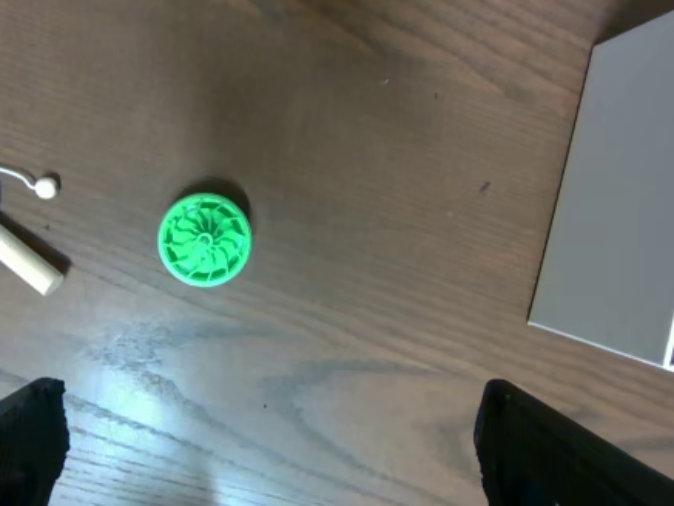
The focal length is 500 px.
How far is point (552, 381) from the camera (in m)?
0.327
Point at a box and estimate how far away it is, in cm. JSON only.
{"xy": [663, 71], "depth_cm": 26.4}
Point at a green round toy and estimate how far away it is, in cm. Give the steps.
Location: (204, 233)
Endpoints: (204, 193), (204, 286)
Span in the image = 286 - 193 = 93 px
True span ≈ 5.1 cm
Distance = focal length * true span / span in the image = 500 * 5.1 / 93 = 27.4 cm
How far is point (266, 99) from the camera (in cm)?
30.3
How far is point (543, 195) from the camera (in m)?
0.323
